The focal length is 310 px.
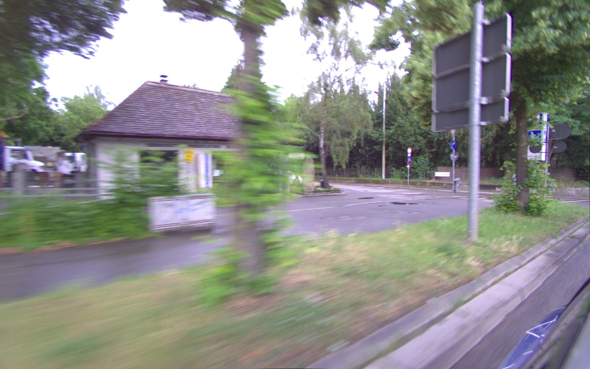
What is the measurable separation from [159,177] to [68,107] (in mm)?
65098

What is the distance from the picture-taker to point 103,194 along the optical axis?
632 cm

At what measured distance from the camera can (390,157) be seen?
119 feet

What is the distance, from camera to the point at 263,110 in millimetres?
3101

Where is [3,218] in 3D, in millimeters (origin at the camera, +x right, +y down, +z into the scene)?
(-5028, 625, 5338)

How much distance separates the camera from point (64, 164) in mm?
19703

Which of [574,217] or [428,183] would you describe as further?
[428,183]

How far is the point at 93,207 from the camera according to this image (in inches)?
226

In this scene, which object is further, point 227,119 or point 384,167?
point 384,167

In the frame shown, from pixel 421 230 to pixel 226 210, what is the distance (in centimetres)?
773

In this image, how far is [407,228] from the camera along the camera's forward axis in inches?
289

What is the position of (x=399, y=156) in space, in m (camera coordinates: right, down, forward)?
(12.17, -2.62, 34.38)

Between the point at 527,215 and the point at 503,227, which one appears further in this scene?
the point at 527,215

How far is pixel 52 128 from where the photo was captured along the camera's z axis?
197 ft

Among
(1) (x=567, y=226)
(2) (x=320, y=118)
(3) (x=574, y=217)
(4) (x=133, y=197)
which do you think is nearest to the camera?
(4) (x=133, y=197)

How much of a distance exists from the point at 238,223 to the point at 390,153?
2983cm

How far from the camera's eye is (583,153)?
99.0 ft

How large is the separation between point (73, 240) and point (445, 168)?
31.8 metres

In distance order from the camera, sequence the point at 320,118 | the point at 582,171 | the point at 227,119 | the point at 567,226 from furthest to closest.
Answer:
1. the point at 582,171
2. the point at 320,118
3. the point at 227,119
4. the point at 567,226

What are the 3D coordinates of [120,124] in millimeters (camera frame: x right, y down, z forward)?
(-7248, -2321, 12976)

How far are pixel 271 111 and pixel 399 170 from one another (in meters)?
32.3

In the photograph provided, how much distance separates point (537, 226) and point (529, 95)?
134 inches

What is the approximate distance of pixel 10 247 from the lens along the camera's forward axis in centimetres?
500
